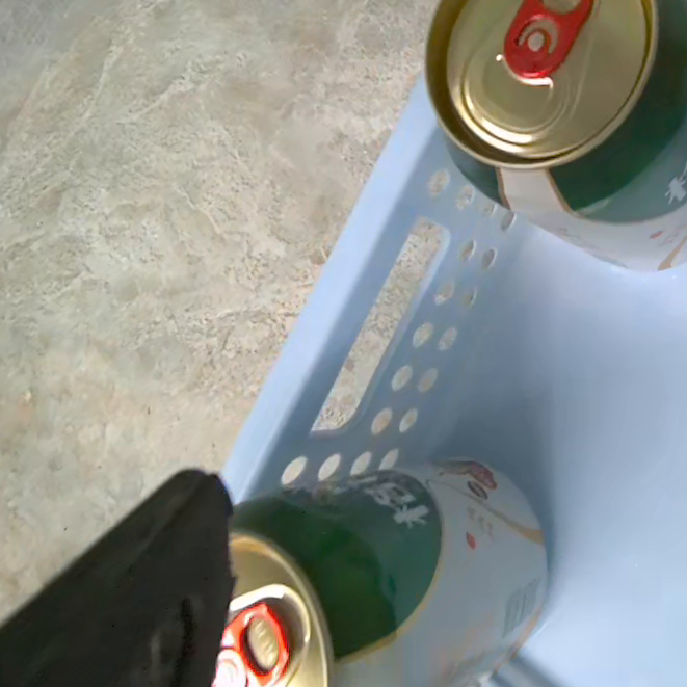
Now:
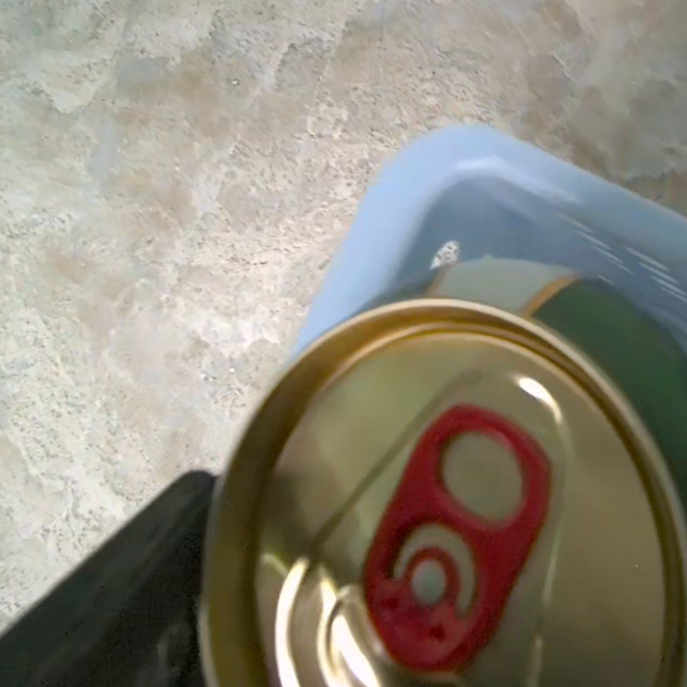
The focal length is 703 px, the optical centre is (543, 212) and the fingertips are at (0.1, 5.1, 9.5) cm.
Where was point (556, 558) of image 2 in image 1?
[596, 24]
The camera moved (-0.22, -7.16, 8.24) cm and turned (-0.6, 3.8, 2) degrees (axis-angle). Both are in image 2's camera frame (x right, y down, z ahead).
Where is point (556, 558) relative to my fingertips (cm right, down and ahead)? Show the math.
In image 1: (596, 24)
Lens distortion: small, but non-square pixels can throw off triangulation
Depth ≈ 7.2 cm
Right of the camera ≈ 0.1 cm
Down from the camera ≈ 3.3 cm
Offset = (right, down, depth) - fingertips = (0.1, 3.3, 7.2) - (0.1, 5.1, 9.5) = (0.0, -1.8, -2.3) cm
If I closed now, would that point be between the fingertips? no
